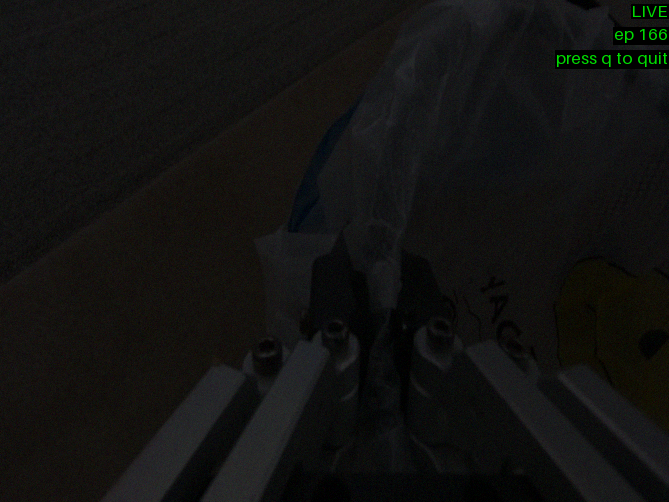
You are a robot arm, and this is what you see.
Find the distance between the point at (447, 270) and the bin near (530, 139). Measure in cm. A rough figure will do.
Around 8 cm.
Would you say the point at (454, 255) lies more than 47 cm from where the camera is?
No.
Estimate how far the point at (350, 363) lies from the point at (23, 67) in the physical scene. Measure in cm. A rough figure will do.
Around 62 cm.
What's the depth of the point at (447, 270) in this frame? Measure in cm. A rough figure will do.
Around 23 cm.
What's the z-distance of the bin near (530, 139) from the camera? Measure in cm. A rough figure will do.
Around 18 cm.
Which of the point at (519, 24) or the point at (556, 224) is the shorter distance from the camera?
The point at (519, 24).
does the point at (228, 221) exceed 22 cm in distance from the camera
Yes.
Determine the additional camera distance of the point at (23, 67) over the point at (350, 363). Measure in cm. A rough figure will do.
Around 37 cm.
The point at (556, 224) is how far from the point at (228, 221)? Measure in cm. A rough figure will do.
Around 39 cm.
